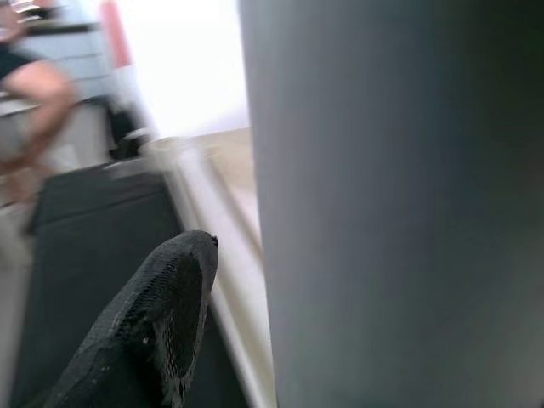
(1) depth from camera for the spot at (x=166, y=314)
(Unit: metres) Roughly is fine.
Solution: 0.06
(2) depth from camera for the spot at (x=518, y=42)
(Unit: metres) Roughly is fine.
Solution: 0.05
(3) depth from camera for the spot at (x=152, y=268)
(Unit: metres) Roughly is fine.
Solution: 0.07
(4) depth from camera for the spot at (x=165, y=379)
(Unit: metres) Roughly is fine.
Solution: 0.06
(5) depth from camera for the spot at (x=487, y=265)
(Unit: metres) Roughly is fine.
Solution: 0.06
